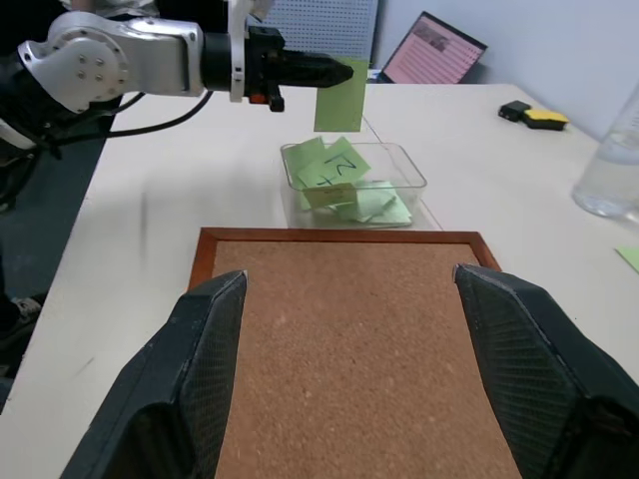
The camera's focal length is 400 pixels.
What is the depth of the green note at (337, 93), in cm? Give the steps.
Real size: about 4.7 cm
Edge pixels: (316, 92), (363, 96)
Apparent size = sqrt((363 - 316)^2 + (96 - 92)^2) = 47 px
Distance = focal length * real size / apparent size = 400 * 4.7 / 47 = 40.0 cm
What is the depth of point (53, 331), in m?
0.292
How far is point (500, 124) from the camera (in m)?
0.674
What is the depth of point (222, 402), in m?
0.079
